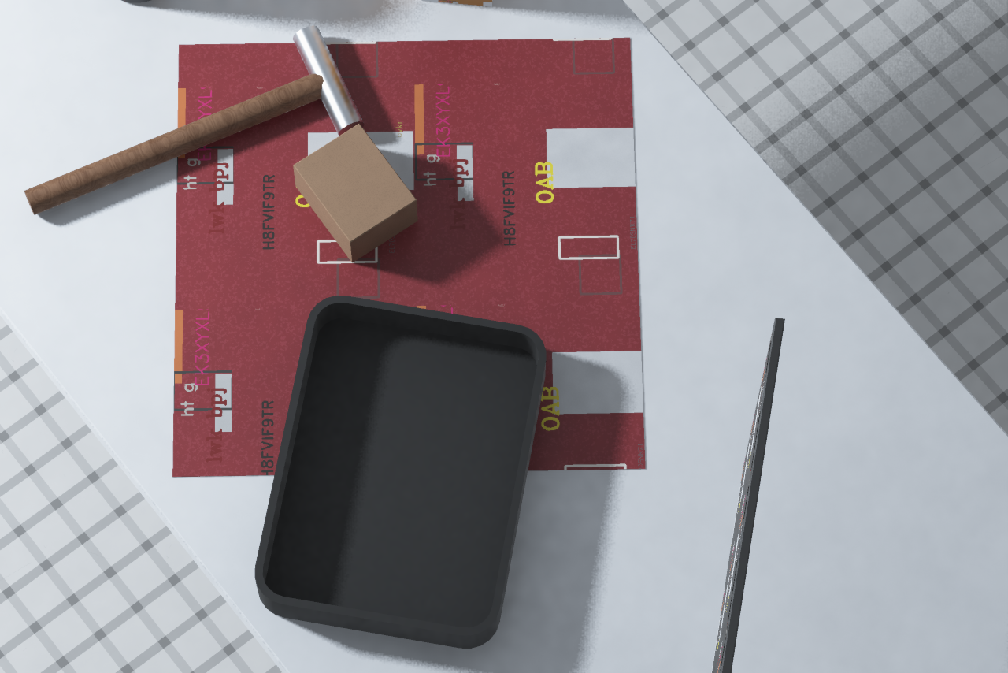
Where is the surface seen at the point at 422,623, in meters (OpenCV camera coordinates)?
(-0.073, 0.256, 3.165)

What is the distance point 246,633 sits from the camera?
3865 mm

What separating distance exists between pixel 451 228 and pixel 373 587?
361 mm

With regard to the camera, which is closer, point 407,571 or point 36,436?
point 407,571

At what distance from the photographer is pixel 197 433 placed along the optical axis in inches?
128.86

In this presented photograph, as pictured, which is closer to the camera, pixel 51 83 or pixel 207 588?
pixel 51 83

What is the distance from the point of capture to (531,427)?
3231 mm

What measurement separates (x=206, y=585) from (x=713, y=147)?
2.814 ft

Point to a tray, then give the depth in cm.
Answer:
(402, 472), 325.8 cm

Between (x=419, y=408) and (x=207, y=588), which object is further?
(x=207, y=588)

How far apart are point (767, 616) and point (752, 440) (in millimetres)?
371

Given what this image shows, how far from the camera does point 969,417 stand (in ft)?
10.773

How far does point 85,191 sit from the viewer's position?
10.961 feet

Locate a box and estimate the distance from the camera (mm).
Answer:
(355, 192), 3303 mm

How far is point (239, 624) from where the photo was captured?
3.869 metres

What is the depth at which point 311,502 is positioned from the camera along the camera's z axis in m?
3.247

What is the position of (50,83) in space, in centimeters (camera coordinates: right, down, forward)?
(-43.4, -24.3, 339.9)

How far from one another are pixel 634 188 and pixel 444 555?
15.97 inches

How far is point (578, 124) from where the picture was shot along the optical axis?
3386mm
